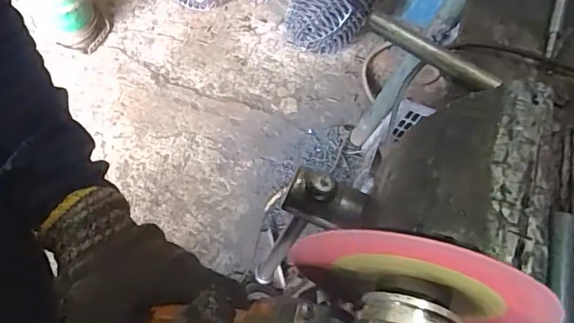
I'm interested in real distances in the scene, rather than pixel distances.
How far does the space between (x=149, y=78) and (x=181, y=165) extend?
32.2 cm

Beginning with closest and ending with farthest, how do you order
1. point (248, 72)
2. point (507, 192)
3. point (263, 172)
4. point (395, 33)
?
point (507, 192) < point (395, 33) < point (263, 172) < point (248, 72)

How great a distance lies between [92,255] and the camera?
31.6 centimetres

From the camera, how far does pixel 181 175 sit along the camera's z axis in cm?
140.5

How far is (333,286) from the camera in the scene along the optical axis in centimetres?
24.6

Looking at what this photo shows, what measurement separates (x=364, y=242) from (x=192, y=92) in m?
1.381

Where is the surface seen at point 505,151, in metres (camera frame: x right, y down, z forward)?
(0.106, -0.006, 0.262)

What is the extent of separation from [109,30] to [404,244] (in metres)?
1.585

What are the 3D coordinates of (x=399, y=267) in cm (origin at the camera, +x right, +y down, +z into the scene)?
(4.3, 4.1, 20.7)

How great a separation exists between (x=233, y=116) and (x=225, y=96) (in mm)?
78

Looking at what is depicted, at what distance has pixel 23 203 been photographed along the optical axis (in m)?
0.328

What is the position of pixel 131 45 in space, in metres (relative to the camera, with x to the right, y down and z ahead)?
(-0.511, -0.378, 1.547)

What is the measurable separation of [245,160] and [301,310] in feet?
4.044

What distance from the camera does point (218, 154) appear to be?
1435 mm

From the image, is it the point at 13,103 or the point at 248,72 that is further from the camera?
the point at 248,72

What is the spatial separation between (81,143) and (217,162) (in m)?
1.073

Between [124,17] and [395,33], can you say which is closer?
[395,33]

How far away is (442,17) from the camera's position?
0.990m

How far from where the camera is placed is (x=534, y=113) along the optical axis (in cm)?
27.5

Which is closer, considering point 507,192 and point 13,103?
point 507,192

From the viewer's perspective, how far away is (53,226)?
32.7 centimetres

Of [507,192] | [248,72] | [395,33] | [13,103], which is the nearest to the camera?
[507,192]

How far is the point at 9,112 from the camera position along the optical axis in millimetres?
321
